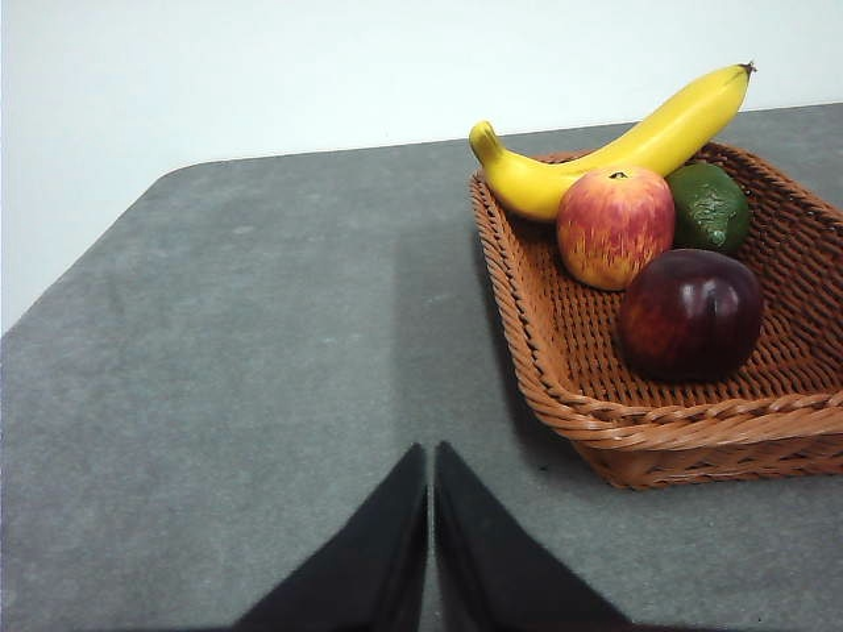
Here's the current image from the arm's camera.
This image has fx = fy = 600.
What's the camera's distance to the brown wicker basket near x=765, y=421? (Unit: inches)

The brown wicker basket near x=765, y=421 sits about 8.0 in away.

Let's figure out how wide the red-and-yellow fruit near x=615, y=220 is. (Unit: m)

Roughly 0.067 m.

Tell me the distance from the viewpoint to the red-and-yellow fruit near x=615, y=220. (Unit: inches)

I'd estimate 13.4 in.

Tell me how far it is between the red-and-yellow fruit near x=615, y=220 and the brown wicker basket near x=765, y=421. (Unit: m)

Looks like 0.164 m.

